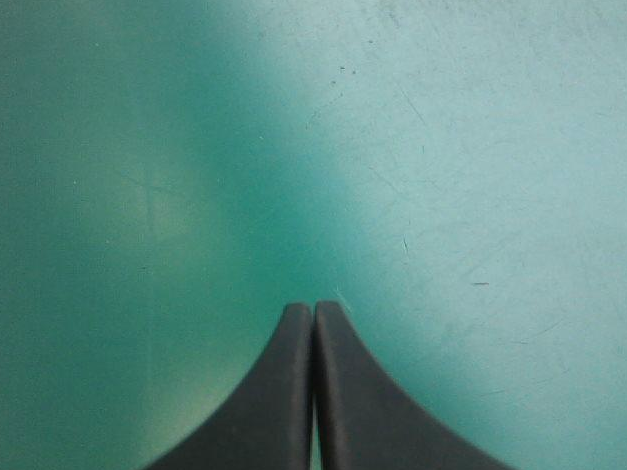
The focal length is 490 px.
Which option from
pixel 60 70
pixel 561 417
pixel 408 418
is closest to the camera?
pixel 408 418

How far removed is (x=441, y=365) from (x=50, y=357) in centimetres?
27.3

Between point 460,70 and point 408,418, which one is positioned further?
point 460,70

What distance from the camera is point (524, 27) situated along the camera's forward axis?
1.128ft

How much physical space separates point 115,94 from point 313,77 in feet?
0.56

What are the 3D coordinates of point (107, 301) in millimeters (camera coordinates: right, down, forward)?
(-150, 48, 365)

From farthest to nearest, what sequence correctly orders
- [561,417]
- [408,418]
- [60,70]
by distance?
[60,70]
[561,417]
[408,418]

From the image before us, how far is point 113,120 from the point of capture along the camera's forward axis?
40.4 centimetres

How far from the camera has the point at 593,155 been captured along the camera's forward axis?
313 mm

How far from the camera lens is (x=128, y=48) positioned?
42.0 cm

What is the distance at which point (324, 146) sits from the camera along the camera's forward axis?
357 mm

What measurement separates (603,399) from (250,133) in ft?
0.93

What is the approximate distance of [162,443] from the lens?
330 mm

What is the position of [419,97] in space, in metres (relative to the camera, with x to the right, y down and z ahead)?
(0.075, -0.098, 0.349)

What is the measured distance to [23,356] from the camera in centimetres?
36.9

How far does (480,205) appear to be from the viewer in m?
0.32

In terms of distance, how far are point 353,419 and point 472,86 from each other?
318mm

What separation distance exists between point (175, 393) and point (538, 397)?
22.4 centimetres

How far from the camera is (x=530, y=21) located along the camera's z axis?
344 mm

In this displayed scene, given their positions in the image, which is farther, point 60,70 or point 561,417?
point 60,70

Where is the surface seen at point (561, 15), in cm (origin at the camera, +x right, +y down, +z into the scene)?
(17.1, -15.2, 34.0)

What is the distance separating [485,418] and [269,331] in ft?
0.46
